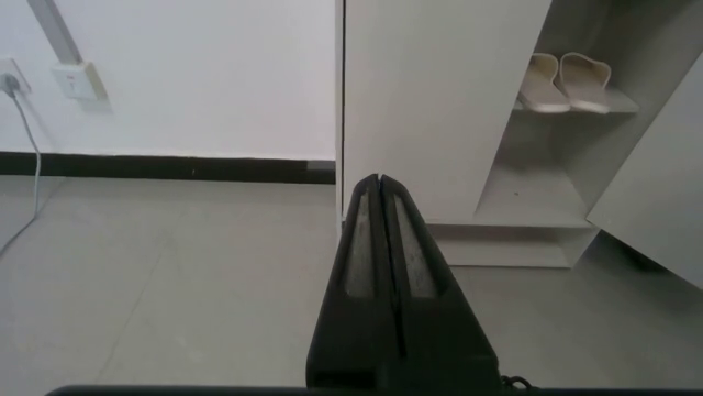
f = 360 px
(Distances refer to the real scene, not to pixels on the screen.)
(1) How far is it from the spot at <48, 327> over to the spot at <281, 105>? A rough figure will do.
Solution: 0.55 meters
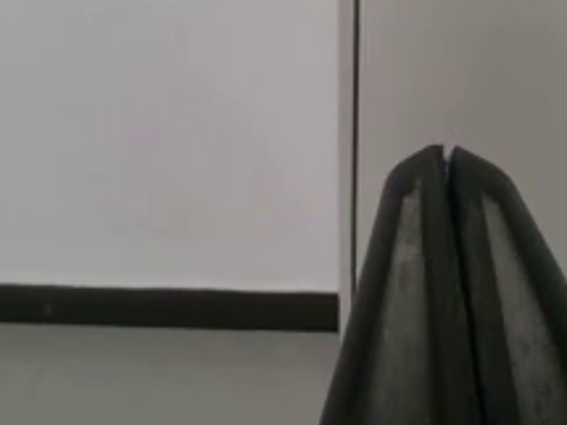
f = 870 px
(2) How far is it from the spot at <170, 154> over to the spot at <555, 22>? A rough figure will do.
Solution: 0.48 meters
